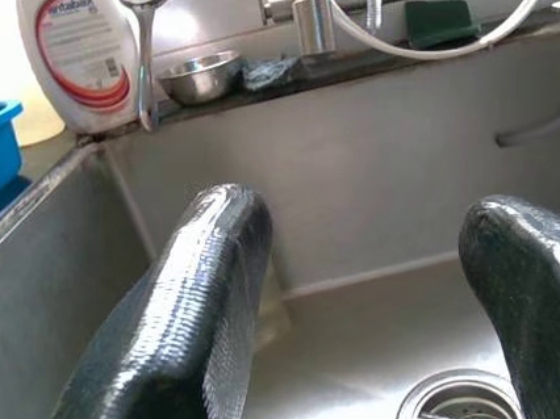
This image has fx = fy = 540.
Q: So how far away from us is pixel (452, 378) in this picture (millimeters)?
A: Looks like 445mm.
Q: Please tell me the depth of pixel (281, 76) as seen from the camera. Answer in millimeters.
A: Estimated at 487mm.
Q: Where along the depth axis is pixel (136, 313), counting from the camera (millimeters)?
A: I'd say 64mm.
Q: is the camera less than 680mm away from pixel (72, 188)
A: yes
Q: Determine whether pixel (325, 34) is positioned at a distance of less than 100mm from the camera.
A: no
Q: Determine the distance from pixel (136, 313) to pixel (82, 175). Answer in millimeters.
A: Best guess: 441mm.
